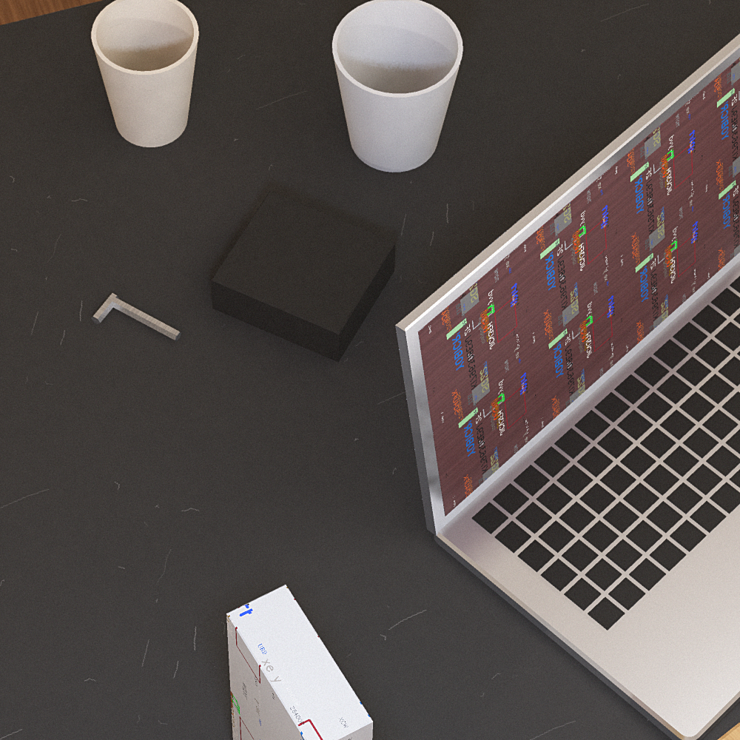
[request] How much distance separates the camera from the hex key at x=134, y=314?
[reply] roughly 1.80 m
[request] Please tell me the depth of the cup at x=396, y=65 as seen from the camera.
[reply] roughly 1.88 m
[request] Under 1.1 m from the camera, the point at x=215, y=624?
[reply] no
